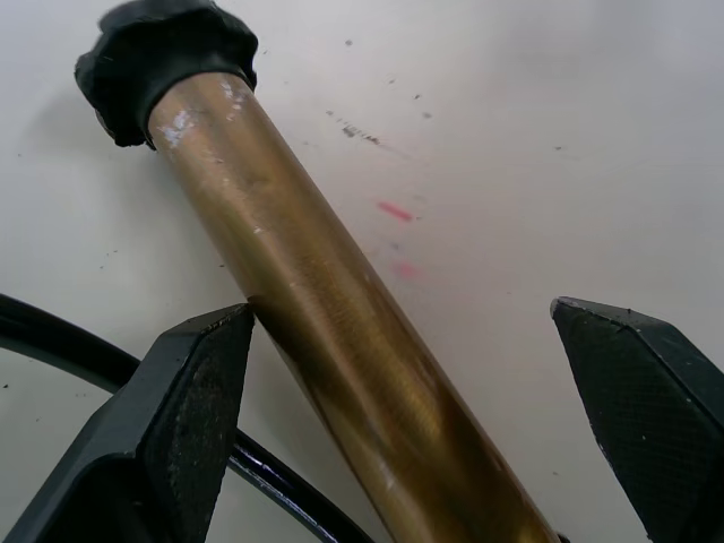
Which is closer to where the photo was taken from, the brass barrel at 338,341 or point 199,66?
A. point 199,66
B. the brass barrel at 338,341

B

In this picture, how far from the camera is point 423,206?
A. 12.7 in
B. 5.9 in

B

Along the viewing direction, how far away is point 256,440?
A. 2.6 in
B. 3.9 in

B

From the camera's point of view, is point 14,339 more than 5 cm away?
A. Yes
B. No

A

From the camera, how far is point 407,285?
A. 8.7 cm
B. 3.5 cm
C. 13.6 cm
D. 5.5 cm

C

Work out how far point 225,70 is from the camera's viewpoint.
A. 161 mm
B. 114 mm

B

